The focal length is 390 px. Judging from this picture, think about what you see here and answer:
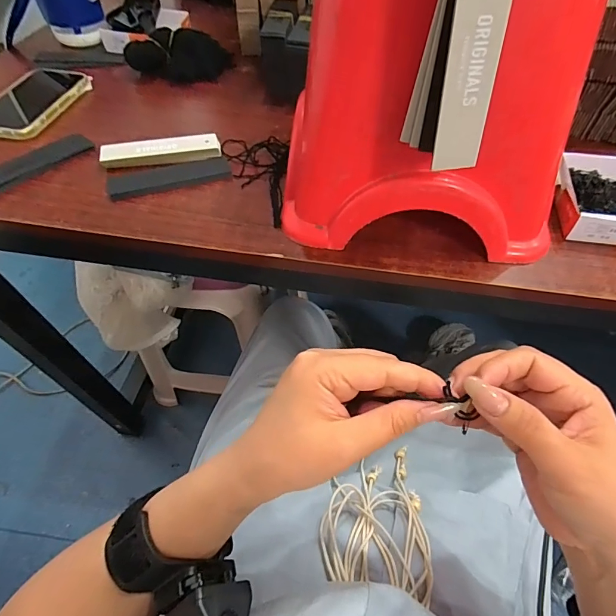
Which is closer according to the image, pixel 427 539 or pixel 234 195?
pixel 427 539

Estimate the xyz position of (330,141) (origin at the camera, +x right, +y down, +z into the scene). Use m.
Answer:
(0.020, -0.135, 0.330)

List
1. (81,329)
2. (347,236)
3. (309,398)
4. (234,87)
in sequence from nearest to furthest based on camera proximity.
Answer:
(309,398)
(347,236)
(234,87)
(81,329)

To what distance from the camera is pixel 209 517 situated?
202 millimetres

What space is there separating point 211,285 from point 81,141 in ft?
0.968

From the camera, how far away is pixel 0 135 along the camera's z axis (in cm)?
49.8

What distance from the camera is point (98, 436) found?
1009mm

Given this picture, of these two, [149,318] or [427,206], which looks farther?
[149,318]

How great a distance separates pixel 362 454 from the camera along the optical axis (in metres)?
0.179

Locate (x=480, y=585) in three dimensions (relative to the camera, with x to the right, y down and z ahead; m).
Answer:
(0.128, 0.204, 0.270)

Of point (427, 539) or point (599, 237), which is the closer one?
point (427, 539)

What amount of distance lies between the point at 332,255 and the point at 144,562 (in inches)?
10.65

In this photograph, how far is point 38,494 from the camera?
0.942m

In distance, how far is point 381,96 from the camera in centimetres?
29.3

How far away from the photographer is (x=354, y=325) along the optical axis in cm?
117.0

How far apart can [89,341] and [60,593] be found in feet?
3.719

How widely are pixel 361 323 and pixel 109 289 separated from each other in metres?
0.688

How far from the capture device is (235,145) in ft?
1.618

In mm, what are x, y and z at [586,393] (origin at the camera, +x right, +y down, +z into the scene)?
(135, 41, 181)

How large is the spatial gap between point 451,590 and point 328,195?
1.051 ft

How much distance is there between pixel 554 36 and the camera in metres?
0.263

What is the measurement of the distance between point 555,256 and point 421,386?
0.274 meters

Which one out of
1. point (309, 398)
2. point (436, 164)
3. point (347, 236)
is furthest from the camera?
point (347, 236)
